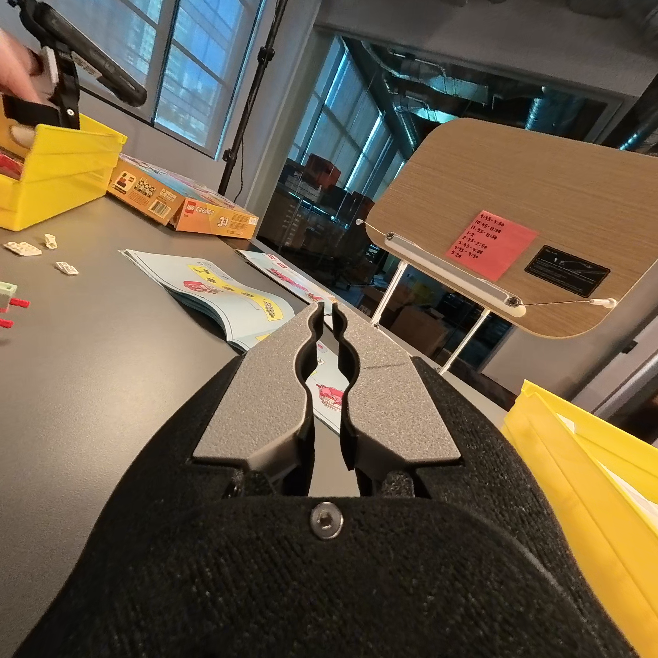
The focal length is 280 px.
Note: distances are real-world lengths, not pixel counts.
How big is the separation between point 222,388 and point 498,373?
4.22 meters

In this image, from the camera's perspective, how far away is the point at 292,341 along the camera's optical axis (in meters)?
0.10

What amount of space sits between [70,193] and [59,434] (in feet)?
1.14

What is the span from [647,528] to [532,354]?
13.303 feet

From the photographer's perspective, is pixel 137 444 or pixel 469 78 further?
pixel 469 78

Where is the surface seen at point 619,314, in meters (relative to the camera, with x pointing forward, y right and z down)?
(3.029, 3.186, -0.160)

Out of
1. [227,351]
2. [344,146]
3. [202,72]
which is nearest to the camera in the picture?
[227,351]

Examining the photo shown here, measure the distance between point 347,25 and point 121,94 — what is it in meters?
3.54

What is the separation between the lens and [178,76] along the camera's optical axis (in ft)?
8.49

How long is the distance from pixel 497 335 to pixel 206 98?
4.42 meters

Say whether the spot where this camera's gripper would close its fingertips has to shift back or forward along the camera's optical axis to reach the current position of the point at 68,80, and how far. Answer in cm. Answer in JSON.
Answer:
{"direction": "forward", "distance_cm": 16.9}

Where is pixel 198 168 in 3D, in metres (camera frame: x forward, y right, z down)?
(3.114, -1.467, -1.811)

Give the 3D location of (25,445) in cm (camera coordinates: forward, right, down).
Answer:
(12.8, -14.1, 5.4)

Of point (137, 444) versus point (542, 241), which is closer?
point (137, 444)

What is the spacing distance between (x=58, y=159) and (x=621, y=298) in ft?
1.98

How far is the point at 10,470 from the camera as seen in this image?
4.66 inches

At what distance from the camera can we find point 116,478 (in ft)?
0.44

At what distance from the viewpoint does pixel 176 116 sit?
2743 mm

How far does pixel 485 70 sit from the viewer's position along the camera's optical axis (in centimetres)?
230.1

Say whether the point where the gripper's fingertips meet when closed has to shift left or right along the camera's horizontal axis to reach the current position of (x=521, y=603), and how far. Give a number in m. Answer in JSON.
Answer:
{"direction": "right", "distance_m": 0.029}

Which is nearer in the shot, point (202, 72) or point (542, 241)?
point (542, 241)

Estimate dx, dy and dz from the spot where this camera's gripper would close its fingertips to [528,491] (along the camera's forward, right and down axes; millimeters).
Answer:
(-95, 42, 48)

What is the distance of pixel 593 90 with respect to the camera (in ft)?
6.47

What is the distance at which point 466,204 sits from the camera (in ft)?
1.30

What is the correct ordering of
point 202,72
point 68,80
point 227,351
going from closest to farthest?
point 227,351 → point 68,80 → point 202,72

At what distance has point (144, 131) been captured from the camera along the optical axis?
254.9 centimetres

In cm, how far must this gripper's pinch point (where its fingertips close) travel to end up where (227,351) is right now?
15.1
